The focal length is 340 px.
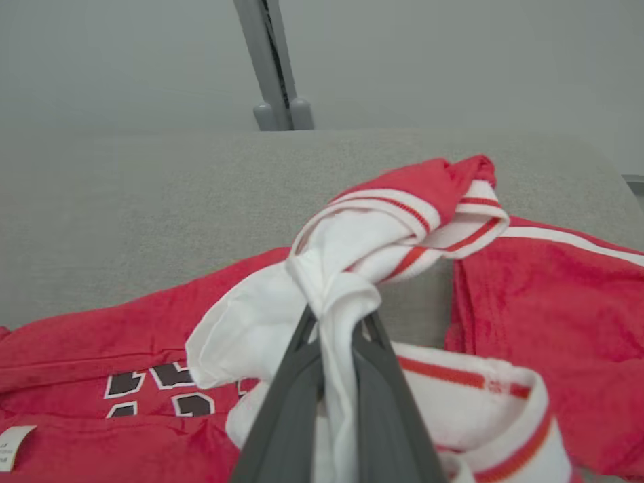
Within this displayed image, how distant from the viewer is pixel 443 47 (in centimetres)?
55.9

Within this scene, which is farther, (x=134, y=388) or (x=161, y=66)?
(x=161, y=66)

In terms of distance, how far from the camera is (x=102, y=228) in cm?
32.8

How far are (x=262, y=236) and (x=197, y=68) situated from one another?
480 mm

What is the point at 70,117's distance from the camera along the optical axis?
746mm

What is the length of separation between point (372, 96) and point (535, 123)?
12.43 inches

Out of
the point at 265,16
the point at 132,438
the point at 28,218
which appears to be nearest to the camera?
the point at 132,438

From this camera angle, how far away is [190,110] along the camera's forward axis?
0.704 m

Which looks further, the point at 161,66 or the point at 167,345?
the point at 161,66

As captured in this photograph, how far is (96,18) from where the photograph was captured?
1.898ft

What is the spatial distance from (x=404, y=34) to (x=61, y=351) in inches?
23.95

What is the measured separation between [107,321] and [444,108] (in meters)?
0.640

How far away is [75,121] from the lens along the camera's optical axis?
753 mm

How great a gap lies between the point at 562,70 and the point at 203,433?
2.353 feet

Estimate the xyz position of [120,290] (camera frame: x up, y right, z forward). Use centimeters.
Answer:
(-4.1, -16.9, 28.3)

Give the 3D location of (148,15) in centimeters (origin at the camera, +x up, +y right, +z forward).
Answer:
(36.5, -28.0, 56.9)

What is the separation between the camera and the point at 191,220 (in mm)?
323

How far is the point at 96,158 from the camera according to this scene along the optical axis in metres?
0.409

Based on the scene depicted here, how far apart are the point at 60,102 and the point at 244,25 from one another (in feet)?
1.461

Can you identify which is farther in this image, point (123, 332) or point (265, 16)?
point (265, 16)

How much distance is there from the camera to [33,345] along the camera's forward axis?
226 millimetres

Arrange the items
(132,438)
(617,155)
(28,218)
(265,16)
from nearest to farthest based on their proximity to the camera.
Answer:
(132,438) → (28,218) → (265,16) → (617,155)

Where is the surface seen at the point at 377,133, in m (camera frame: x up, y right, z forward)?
(0.125, 0.064, 0.395)
